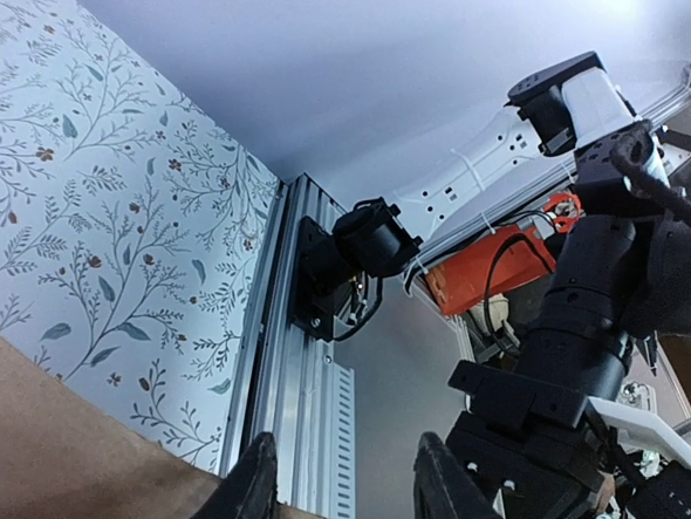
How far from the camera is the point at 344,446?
41.1 cm

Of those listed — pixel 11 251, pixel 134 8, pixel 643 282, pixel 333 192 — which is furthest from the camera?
pixel 333 192

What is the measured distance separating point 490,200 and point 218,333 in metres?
0.562

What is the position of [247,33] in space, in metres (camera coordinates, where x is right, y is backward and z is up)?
(-0.144, -0.508, 0.330)

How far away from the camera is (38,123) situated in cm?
28.6

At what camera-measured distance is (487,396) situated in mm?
148

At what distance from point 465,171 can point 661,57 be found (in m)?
0.551

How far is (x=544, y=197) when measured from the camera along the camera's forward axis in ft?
2.305

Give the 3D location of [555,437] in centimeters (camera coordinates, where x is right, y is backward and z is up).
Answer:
(7.6, -12.2, -6.6)

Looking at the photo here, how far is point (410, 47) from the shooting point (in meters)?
0.542

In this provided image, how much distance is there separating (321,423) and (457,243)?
0.482 m

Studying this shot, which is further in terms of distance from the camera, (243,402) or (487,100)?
(487,100)

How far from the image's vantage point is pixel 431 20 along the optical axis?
0.512 metres

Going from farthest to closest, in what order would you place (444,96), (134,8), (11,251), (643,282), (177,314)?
(444,96) > (134,8) > (177,314) > (11,251) > (643,282)

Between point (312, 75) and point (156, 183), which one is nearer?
point (156, 183)

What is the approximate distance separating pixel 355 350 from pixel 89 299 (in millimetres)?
349

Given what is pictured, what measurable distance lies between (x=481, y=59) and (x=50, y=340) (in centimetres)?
65.9

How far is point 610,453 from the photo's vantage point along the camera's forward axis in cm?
13.4

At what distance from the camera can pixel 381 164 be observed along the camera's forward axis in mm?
694

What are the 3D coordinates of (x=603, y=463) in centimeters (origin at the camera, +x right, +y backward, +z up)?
(11.5, -13.7, -9.2)

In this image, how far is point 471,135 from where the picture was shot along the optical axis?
662 mm

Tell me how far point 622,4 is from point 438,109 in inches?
15.34

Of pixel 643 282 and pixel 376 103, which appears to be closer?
pixel 643 282
